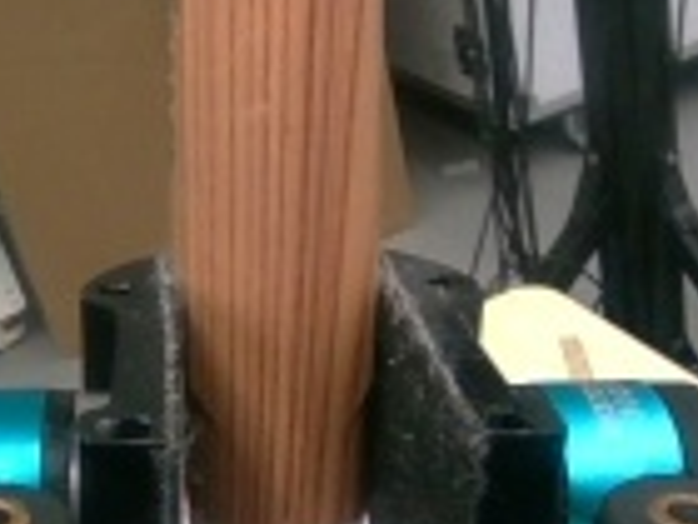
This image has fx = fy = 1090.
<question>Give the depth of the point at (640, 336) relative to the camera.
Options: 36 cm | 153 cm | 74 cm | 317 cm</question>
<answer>153 cm</answer>
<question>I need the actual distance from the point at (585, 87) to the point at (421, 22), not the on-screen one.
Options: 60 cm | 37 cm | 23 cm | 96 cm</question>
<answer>96 cm</answer>
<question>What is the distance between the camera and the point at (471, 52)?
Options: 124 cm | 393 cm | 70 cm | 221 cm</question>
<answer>221 cm</answer>
